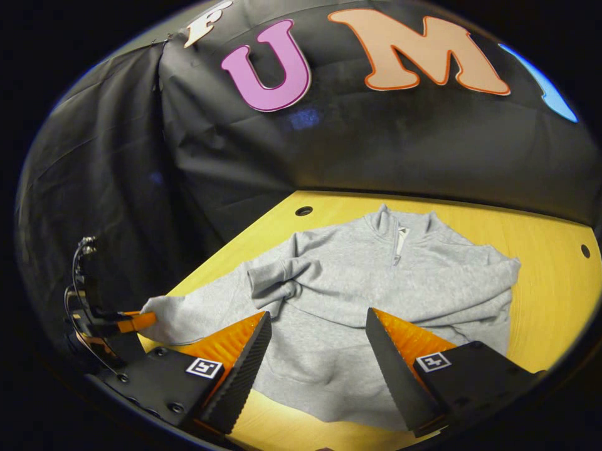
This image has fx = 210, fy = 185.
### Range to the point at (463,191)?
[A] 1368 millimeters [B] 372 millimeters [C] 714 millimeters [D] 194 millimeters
[B] 372 millimeters

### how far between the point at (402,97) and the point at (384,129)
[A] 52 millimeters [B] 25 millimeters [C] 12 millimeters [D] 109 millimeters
[D] 109 millimeters

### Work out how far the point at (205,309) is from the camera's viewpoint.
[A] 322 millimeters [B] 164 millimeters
[A] 322 millimeters

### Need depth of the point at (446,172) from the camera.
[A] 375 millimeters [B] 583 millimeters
[A] 375 millimeters

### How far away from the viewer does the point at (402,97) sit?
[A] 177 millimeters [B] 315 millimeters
[B] 315 millimeters

